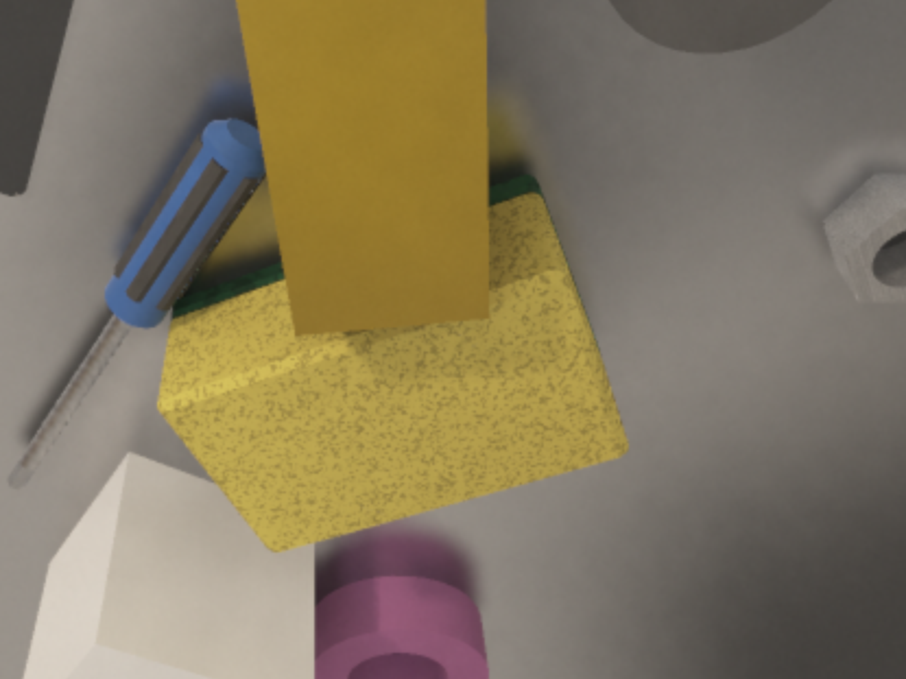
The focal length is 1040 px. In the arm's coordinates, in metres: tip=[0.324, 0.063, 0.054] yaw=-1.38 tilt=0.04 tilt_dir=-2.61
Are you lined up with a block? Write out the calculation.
Block: pixel (363, 42)
Spot straight below the gripper: (434, 52)
Offset right in the image ~ -0.011 m
Offset up in the image ~ 0.002 m
Image right, in the arm's axes = (cos(yaw), sin(yaw)) = (cos(-1.38), sin(-1.38)) = (0.190, -0.982)
Image up, in the arm's axes = (-sin(yaw), cos(yaw)) = (0.982, 0.190)
Move = offset right * image right + offset up * image up = -0.011 * (0.190, -0.982) + 0.002 * (0.982, 0.190) = (0.000, 0.011) m
New position = tip + move = (0.324, 0.063) + (0.000, 0.011) = (0.324, 0.074) m
Distance to move = sqrt(0.000**2 + 0.011**2) = 0.011 m
Lined up (within 0.02 m)? 0.011 < 0.02, so yes
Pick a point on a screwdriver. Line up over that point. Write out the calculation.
Screwdriver: pixel (162, 258)
Spot straight below the gripper: (434, 52)
Offset right in the image ~ -0.051 m
Offset up in the image ~ -0.063 m
Image right, in the arm's axes = (cos(yaw), sin(yaw)) = (cos(-1.38), sin(-1.38)) = (0.190, -0.982)
Image up, in the arm's axes = (-sin(yaw), cos(yaw)) = (0.982, 0.190)
Move = offset right * image right + offset up * image up = -0.051 * (0.190, -0.982) + (-0.063) * (0.982, 0.190) = (-0.072, 0.038) m
New position = tip + move = (0.324, 0.063) + (-0.072, 0.038) = (0.252, 0.101) m
Distance to move = sqrt((-0.072)**2 + 0.038**2) = 0.081 m
Lined up before the move (within 0.02 m)? 0.081 >= 0.02, so no
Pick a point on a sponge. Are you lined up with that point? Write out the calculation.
Sponge: pixel (391, 394)
Spot straight below the gripper: (434, 52)
Offset right in the image ~ -0.002 m
Offset up in the image ~ -0.084 m
Image right, in the arm's axes = (cos(yaw), sin(yaw)) = (cos(-1.38), sin(-1.38)) = (0.190, -0.982)
Image up, in the arm's axes = (-sin(yaw), cos(yaw)) = (0.982, 0.190)
Move = offset right * image right + offset up * image up = -0.002 * (0.190, -0.982) + (-0.084) * (0.982, 0.190) = (-0.083, -0.014) m
New position = tip + move = (0.324, 0.063) + (-0.083, -0.014) = (0.241, 0.049) m
Distance to move = sqrt((-0.083)**2 + (-0.014)**2) = 0.084 m
Lined up (within 0.02 m)? 0.084 >= 0.02, so no
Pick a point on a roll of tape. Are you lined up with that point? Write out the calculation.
Roll of tape: pixel (398, 627)
Spot straight below the gripper: (434, 52)
Offset right in the image ~ 0.006 m, after correcting for the viewing angle (in raw pixels, the point is left of the landing spot)
Offset up in the image ~ -0.201 m
Image right, in the arm's axes = (cos(yaw), sin(yaw)) = (cos(-1.38), sin(-1.38)) = (0.190, -0.982)
Image up, in the arm's axes = (-sin(yaw), cos(yaw)) = (0.982, 0.190)
Move = offset right * image right + offset up * image up = 0.006 * (0.190, -0.982) + (-0.201) * (0.982, 0.190) = (-0.196, -0.044) m
New position = tip + move = (0.324, 0.063) + (-0.196, -0.044) = (0.128, 0.019) m
Distance to move = sqrt((-0.196)**2 + (-0.044)**2) = 0.201 m
Lined up (within 0.02 m)? 0.201 >= 0.02, so no
